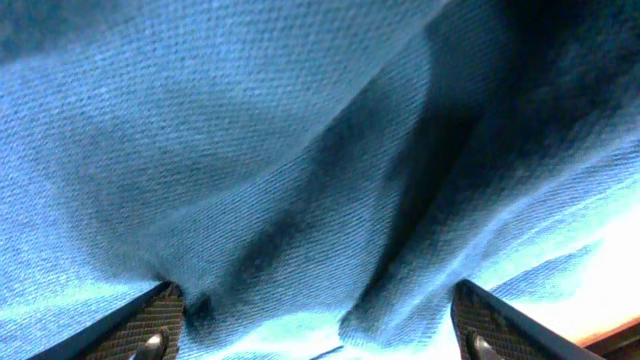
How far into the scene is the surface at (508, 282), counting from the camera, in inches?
About 4.1 inches.
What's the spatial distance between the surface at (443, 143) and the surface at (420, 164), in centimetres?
Around 0.7 centimetres, point to point.
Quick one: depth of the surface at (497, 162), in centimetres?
Somewhere near 6.4 centimetres.
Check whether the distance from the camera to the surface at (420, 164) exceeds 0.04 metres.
yep
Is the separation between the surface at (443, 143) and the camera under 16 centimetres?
yep
